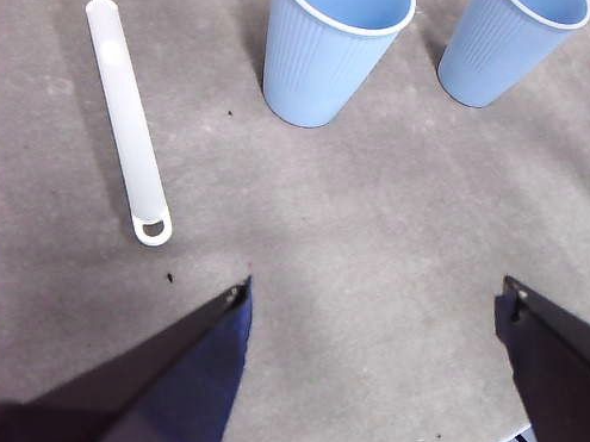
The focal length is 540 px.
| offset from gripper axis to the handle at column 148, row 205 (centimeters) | left: 12.5; down: 4.2 |
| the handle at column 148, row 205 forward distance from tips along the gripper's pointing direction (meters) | 0.162 |
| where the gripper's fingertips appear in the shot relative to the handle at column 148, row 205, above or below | below |
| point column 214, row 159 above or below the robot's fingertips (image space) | above |
